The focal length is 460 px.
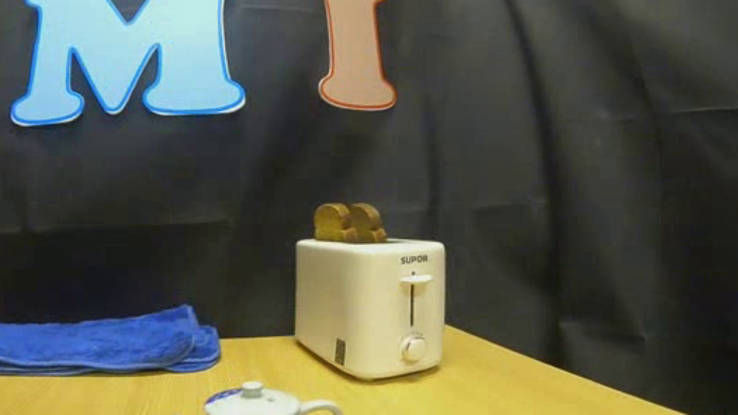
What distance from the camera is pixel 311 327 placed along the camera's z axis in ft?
1.855

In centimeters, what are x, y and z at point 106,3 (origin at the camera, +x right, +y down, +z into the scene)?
(-37.7, -38.4, 55.5)

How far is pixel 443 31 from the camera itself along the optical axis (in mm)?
835

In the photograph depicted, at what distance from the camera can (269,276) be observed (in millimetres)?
652

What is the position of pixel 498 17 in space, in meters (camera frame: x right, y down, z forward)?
(0.293, -0.429, 0.823)

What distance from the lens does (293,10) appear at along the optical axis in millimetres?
696

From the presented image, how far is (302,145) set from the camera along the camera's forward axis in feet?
2.254

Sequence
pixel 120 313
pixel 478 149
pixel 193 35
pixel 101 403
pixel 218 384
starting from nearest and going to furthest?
1. pixel 101 403
2. pixel 218 384
3. pixel 120 313
4. pixel 193 35
5. pixel 478 149

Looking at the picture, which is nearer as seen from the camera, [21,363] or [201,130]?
[21,363]

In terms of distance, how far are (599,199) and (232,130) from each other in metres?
0.608

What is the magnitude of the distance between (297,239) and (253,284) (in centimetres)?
10.2

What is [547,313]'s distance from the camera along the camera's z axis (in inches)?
28.35

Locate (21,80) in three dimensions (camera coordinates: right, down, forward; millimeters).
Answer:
(-485, -233, 492)

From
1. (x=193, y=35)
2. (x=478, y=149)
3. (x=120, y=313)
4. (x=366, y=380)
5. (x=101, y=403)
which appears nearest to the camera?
(x=101, y=403)

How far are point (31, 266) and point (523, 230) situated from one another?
2.607ft

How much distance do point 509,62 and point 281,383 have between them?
73.9cm

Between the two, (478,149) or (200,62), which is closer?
(200,62)

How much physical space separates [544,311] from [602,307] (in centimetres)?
10.8

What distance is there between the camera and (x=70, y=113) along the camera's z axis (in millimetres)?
525

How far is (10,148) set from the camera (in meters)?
0.484

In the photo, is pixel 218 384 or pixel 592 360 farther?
pixel 592 360

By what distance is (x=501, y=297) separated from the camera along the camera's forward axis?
0.761m

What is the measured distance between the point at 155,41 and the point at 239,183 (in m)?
0.286
